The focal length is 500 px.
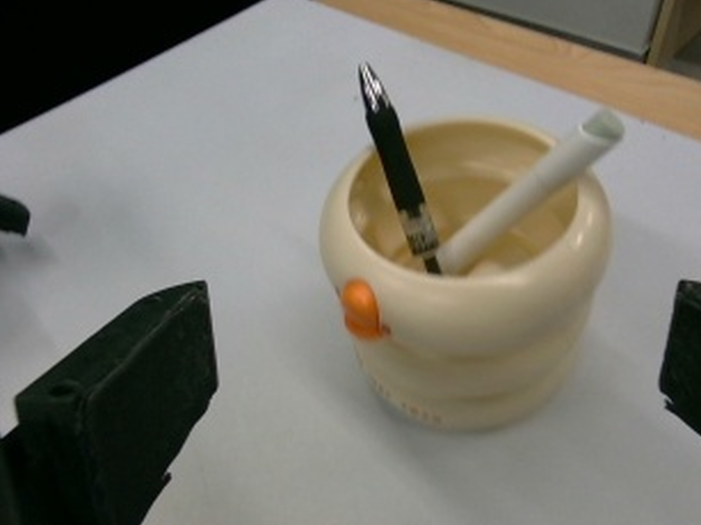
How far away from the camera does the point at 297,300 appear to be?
10.90 inches

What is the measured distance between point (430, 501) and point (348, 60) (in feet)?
1.18

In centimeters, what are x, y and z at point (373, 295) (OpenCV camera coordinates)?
(0.7, 1.0, 15.3)

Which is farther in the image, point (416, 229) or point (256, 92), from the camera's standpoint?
point (256, 92)

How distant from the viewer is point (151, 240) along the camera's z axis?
0.33 metres

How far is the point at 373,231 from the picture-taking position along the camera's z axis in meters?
0.19

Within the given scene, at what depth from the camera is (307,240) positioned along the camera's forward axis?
0.30m

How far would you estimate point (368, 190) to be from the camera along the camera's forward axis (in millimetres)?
189

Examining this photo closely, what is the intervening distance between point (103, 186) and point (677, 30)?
1.53 metres

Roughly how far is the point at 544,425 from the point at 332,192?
0.14 metres

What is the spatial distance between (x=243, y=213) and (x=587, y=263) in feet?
0.77

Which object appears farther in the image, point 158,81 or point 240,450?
point 158,81

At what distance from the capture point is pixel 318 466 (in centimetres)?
21.7

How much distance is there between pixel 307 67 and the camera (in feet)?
1.43

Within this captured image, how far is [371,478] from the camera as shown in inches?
8.24

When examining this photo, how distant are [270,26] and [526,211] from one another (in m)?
0.42

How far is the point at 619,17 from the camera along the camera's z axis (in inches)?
50.92

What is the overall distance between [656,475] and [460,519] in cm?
8.1

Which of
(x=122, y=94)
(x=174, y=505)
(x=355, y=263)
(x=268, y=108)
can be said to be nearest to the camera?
(x=355, y=263)

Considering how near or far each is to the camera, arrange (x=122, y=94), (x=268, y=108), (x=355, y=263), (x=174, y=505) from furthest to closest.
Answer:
(x=122, y=94)
(x=268, y=108)
(x=174, y=505)
(x=355, y=263)

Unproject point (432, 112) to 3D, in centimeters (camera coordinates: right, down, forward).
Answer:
(6.1, -11.1, 36.5)

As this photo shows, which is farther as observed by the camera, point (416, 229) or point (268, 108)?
point (268, 108)

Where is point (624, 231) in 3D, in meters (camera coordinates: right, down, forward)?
(0.153, -0.017, 0.265)
